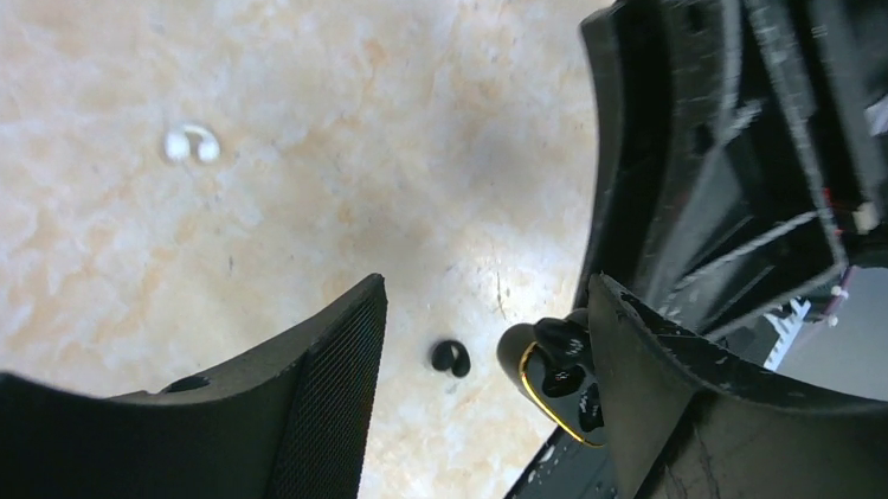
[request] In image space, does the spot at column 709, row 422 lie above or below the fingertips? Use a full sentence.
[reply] In the picture, the spot at column 709, row 422 is below the fingertips.
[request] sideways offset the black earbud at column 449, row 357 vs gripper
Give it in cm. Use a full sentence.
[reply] In the left-right direction, the black earbud at column 449, row 357 is displaced from the claw by 2.5 centimeters to the left.
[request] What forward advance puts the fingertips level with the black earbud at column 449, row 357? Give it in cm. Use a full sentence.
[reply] Along the gripper's pointing direction, the black earbud at column 449, row 357 lies ahead of the fingertips by 6.4 centimeters.
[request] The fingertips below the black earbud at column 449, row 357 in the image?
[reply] No.
